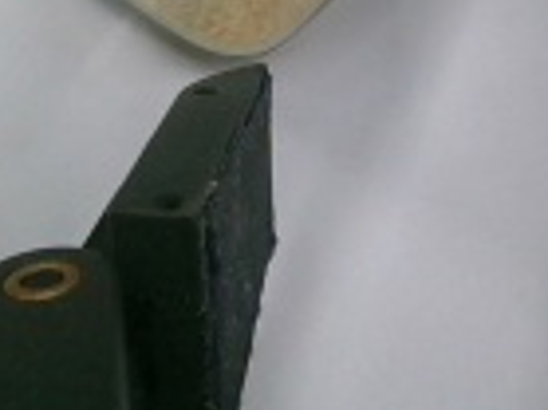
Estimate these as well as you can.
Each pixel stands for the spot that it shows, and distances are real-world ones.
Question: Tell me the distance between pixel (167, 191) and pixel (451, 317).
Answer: 10.0 centimetres.

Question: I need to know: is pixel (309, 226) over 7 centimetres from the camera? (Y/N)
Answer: Y.

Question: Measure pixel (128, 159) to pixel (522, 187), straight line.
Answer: 8.3 centimetres.

